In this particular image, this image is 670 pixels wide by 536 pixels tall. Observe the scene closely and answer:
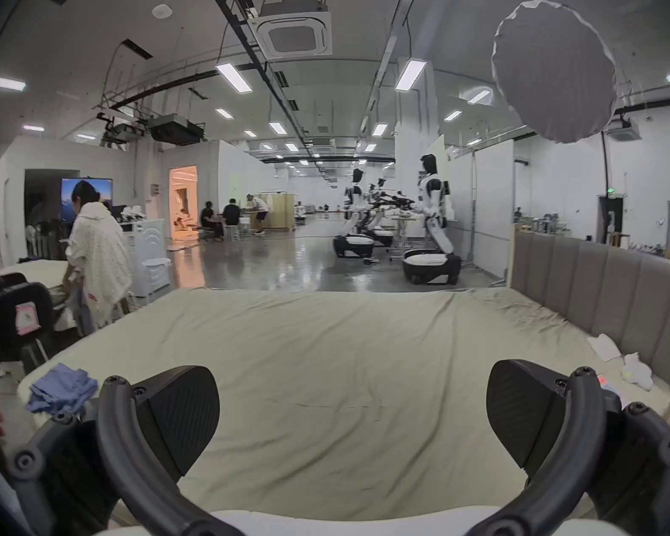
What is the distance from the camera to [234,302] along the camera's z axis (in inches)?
43.32

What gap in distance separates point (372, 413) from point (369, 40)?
6.927m

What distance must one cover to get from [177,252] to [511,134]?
1176.0cm

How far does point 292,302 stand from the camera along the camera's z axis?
112.1 centimetres

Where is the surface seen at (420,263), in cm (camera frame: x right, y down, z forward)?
(98.3, -4.7, 267.5)

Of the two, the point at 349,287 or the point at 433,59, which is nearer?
the point at 349,287

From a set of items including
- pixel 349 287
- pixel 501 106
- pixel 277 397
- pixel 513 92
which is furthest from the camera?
pixel 501 106

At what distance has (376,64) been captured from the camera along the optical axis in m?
5.204

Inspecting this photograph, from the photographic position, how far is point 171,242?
607.1 centimetres

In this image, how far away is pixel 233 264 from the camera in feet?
13.329

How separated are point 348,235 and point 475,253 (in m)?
2.199

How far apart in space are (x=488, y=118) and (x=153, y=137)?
454.21 inches

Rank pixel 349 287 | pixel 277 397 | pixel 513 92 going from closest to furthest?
pixel 277 397, pixel 513 92, pixel 349 287

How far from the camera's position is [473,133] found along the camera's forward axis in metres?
7.414

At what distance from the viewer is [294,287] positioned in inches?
112.52

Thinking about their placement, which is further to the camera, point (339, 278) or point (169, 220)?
point (169, 220)

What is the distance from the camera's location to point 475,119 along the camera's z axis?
7.078 meters

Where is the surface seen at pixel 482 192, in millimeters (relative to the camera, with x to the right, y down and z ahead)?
(2090, -1056, 2887)

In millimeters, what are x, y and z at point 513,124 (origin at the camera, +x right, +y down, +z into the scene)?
(6820, -5439, 6412)

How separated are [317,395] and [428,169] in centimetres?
276.9

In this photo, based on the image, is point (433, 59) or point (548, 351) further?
point (433, 59)

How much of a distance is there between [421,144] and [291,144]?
4.559 m

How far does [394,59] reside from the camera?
494.2cm
